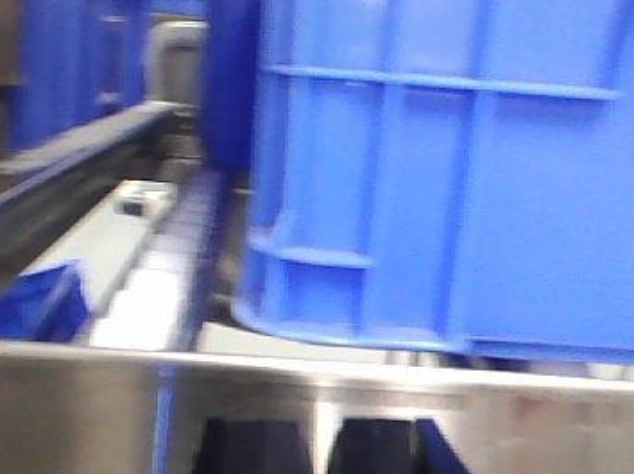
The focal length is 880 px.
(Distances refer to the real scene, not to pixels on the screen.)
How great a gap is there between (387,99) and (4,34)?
1.253ft

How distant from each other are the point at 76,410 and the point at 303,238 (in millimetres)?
94

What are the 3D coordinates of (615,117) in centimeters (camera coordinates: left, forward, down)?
(-8.9, 26.8, -3.6)

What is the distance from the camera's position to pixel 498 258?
282mm

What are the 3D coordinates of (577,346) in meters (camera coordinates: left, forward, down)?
(-0.085, 0.290, 0.036)

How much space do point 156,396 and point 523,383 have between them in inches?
3.73

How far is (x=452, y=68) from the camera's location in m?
0.264

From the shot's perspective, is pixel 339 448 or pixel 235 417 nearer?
pixel 339 448

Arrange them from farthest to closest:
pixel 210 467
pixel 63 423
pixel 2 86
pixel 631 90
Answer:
pixel 2 86
pixel 631 90
pixel 63 423
pixel 210 467

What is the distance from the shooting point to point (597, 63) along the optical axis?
0.863 feet

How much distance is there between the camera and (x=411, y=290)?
285mm

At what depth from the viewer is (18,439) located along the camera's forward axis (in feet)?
0.715

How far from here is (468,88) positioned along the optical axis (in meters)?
0.263

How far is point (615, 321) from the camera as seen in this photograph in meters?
0.287

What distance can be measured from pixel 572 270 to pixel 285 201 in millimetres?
94

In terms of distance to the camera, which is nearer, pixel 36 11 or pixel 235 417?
pixel 235 417

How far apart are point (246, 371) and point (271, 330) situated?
6.0 cm

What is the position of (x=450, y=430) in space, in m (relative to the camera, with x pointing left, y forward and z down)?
(-0.035, 0.231, 0.051)

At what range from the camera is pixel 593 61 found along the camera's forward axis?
0.862ft

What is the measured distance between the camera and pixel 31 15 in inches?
24.41

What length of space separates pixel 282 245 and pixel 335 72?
5.8 cm

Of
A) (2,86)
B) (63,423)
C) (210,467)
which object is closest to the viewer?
(210,467)
